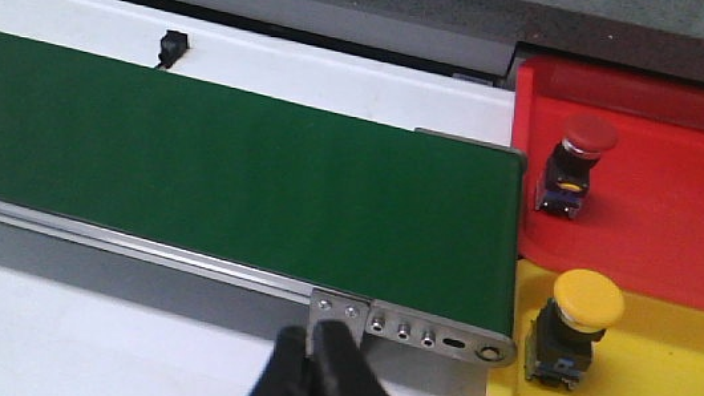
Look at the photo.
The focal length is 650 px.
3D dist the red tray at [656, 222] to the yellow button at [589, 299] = 19.4 centimetres
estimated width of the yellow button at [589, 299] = 3.4 centimetres
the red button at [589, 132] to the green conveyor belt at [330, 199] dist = 19.5 centimetres
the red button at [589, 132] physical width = 3.5 centimetres
